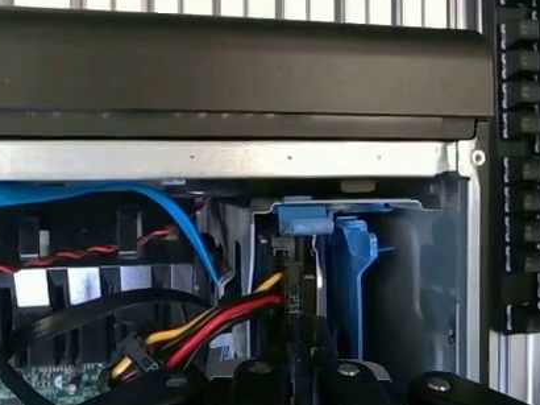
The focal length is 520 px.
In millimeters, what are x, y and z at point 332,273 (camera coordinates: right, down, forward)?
(26, 29, 215)

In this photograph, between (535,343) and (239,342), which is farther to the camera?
(535,343)

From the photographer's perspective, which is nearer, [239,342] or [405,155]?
[405,155]

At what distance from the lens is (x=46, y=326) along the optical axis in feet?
0.653

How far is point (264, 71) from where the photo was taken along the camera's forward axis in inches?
5.85

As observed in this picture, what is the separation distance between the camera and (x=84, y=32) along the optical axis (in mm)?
139

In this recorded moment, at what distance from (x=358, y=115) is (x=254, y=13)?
0.636ft

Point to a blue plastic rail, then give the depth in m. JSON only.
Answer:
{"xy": [352, 260], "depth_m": 0.200}

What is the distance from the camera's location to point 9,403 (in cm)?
28.0

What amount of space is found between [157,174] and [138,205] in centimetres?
6.6

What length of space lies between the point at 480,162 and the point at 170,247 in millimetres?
121

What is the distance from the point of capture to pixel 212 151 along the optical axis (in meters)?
0.146

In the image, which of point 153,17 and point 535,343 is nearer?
point 153,17

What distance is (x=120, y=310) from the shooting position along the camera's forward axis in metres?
0.206

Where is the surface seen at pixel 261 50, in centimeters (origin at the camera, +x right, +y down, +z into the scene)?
(-0.3, -4.4, 14.9)

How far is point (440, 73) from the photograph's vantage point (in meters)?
0.162

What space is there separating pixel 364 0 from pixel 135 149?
0.248 meters

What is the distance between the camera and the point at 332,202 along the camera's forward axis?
17.1 cm

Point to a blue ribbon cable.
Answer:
(24, 193)
